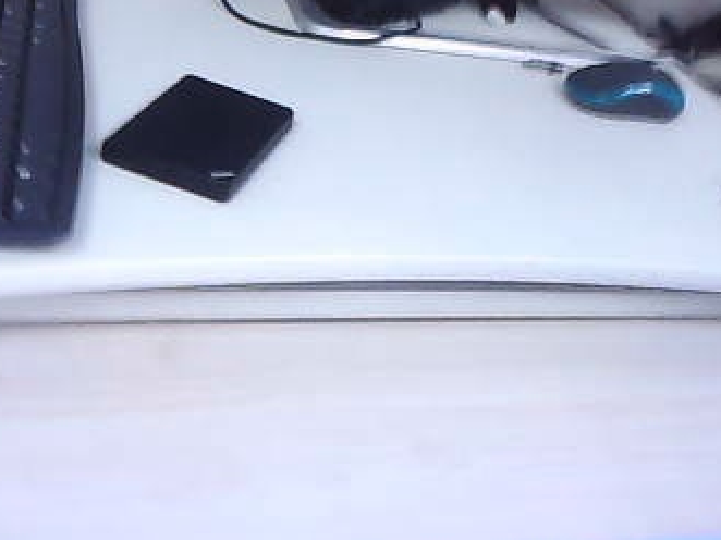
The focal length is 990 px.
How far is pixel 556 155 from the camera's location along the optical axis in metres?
0.70

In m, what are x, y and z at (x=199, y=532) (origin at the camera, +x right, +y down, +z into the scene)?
(-0.071, 0.115, 0.447)

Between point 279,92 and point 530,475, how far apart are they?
1.052 ft

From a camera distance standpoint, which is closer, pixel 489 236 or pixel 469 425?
pixel 469 425

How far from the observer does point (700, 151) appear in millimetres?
763

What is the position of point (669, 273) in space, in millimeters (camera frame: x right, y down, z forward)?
(191, 2, 612)

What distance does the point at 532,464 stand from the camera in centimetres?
53.0

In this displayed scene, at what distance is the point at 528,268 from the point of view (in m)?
0.58

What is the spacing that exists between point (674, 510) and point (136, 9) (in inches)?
20.57

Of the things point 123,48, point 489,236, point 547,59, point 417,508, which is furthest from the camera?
point 547,59

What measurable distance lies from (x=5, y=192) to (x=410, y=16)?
0.47 m

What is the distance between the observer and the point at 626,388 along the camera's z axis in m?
0.60

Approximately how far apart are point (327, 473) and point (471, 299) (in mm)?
157

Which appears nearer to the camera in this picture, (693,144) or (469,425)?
(469,425)

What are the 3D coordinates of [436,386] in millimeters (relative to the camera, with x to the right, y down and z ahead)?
(43, 65, 561)

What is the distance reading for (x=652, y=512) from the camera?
521 mm

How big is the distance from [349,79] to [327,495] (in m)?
0.35

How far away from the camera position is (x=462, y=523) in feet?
1.60

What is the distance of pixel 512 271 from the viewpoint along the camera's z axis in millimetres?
582

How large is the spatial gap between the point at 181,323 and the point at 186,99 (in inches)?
6.11

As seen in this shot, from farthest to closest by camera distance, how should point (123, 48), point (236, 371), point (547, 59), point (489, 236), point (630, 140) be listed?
1. point (547, 59)
2. point (630, 140)
3. point (123, 48)
4. point (489, 236)
5. point (236, 371)

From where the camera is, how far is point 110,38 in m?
0.70

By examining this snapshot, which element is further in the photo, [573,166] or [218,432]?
[573,166]
